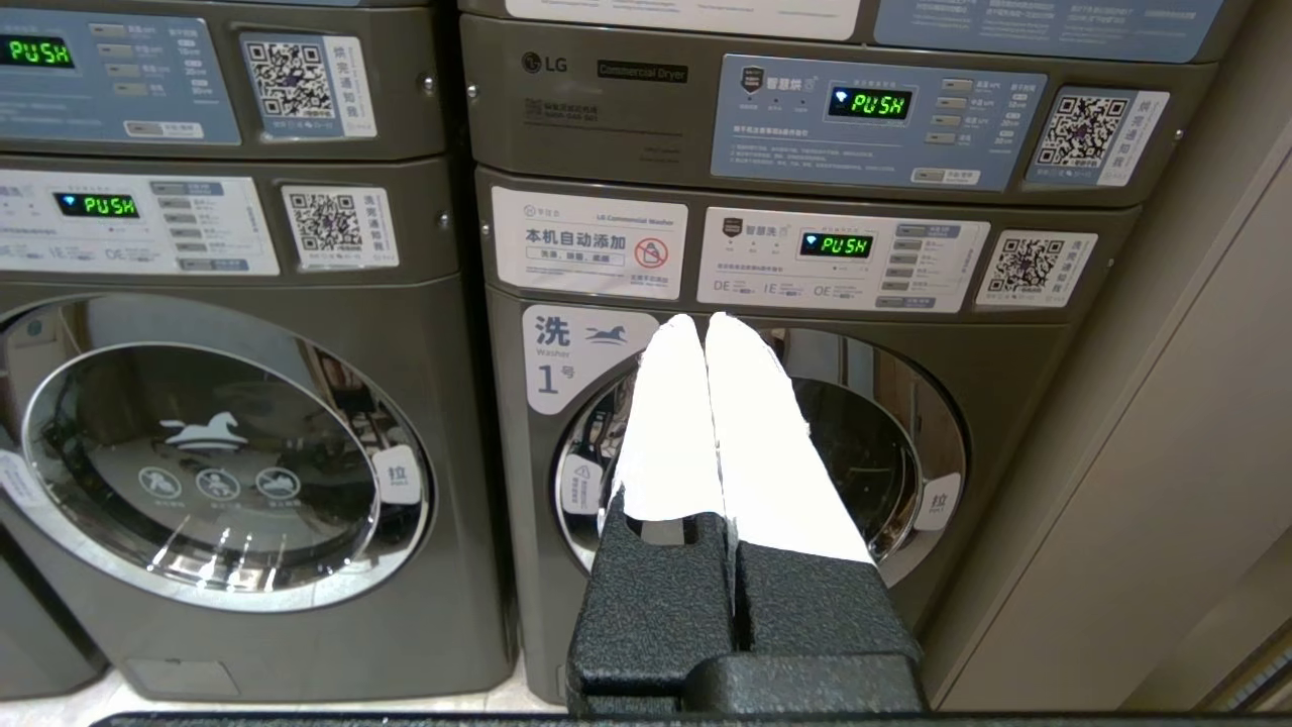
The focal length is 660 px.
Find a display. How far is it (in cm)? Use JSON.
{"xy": [854, 102], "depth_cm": 54.4}
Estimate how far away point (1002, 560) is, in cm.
94.7
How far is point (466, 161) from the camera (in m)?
0.653
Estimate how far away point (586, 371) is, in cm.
71.9
